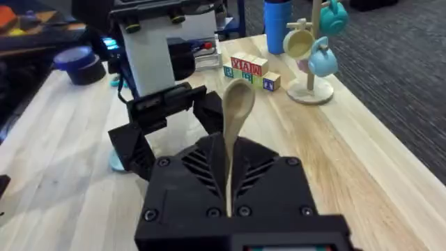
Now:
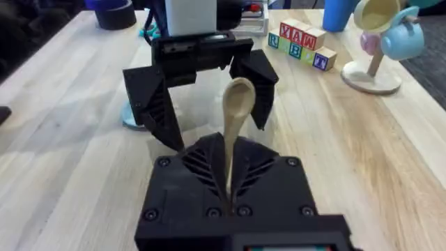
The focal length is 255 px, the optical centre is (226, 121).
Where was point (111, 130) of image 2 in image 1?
[103, 177]
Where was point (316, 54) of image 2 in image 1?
[263, 79]
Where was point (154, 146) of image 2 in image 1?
[142, 184]
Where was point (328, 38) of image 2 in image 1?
[273, 62]
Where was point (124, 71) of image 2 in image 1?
[109, 132]
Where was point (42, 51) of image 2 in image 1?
[24, 116]
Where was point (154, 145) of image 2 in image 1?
[142, 183]
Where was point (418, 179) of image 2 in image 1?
[350, 168]
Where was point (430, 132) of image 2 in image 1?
[357, 129]
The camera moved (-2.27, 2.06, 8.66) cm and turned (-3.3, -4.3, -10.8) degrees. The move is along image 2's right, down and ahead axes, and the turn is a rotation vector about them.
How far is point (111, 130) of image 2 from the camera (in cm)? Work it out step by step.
Same point in image 1: (103, 177)
Lens distortion: small
Without the rotation = (103, 177) rotated by (3.3, 4.3, 10.8) degrees = (120, 139)
Shift in x = 120 − 111 = 9 px, too small to triangulate
Estimated depth ≈ 38.3 cm
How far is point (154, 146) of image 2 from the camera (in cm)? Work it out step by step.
Same point in image 1: (142, 184)
Lens distortion: small
Without the rotation = (142, 184) rotated by (3.3, 4.3, 10.8) degrees = (155, 153)
Shift in y = 153 − 146 = 7 px, too small to triangulate
Estimated depth ≈ 35.9 cm
